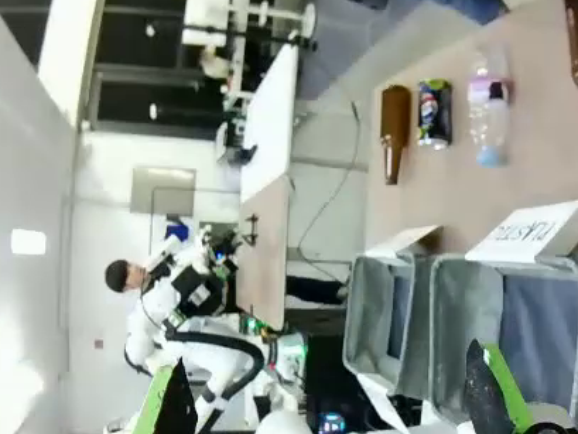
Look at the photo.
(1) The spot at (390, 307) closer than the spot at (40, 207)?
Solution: yep
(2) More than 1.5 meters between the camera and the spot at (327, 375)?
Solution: yep
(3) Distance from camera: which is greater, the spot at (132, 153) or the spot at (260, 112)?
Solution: That's the spot at (132, 153).
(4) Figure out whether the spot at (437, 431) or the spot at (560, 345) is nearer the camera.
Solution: The spot at (560, 345) is closer.
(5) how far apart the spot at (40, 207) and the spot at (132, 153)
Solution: roughly 1.77 meters
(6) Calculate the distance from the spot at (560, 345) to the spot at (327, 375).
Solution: About 1.52 meters apart.
